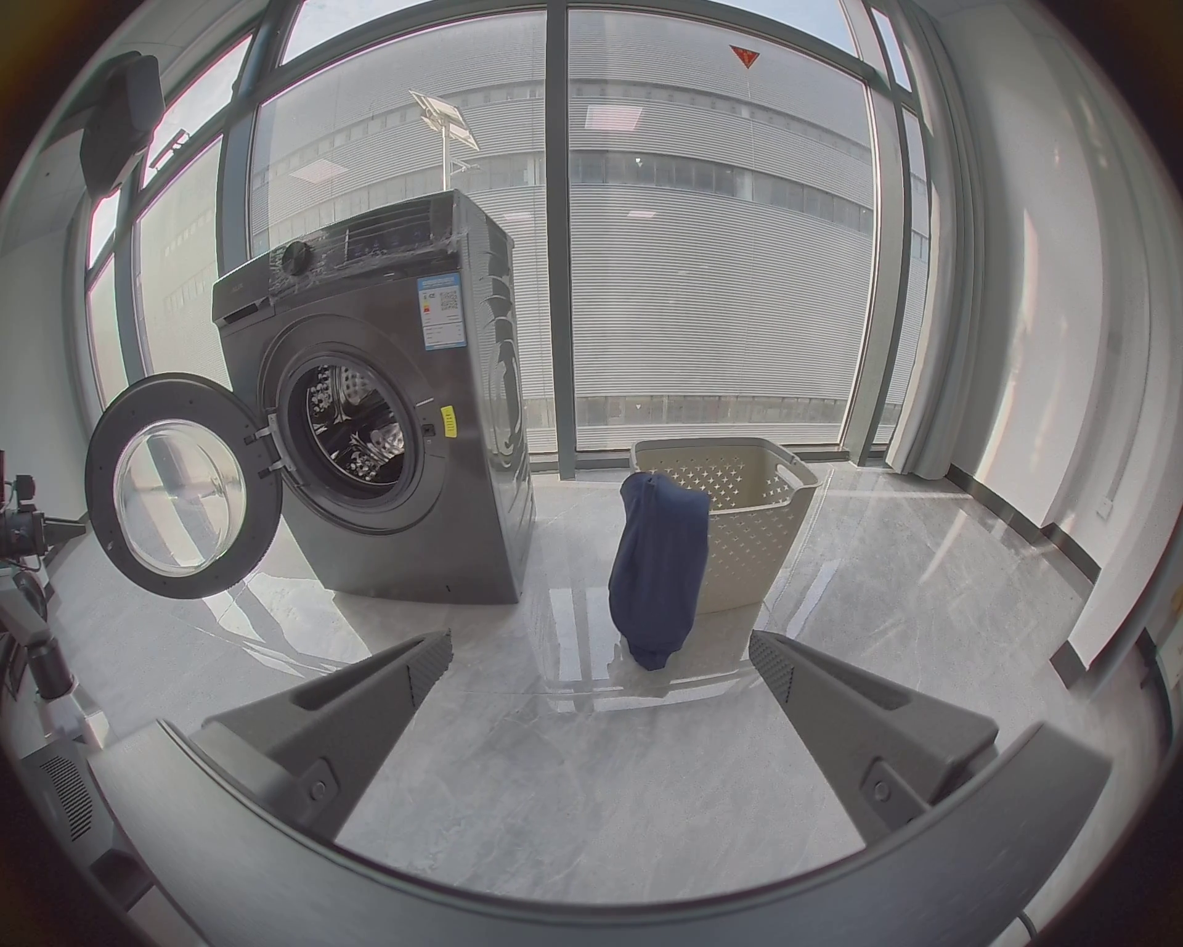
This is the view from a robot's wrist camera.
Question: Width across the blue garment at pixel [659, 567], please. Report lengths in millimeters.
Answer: about 159 mm

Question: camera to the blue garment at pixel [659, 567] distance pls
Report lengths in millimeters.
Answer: about 529 mm

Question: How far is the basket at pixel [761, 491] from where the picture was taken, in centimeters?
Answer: about 77.5 cm

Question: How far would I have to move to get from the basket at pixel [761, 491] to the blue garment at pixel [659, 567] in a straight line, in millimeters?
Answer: about 424 mm

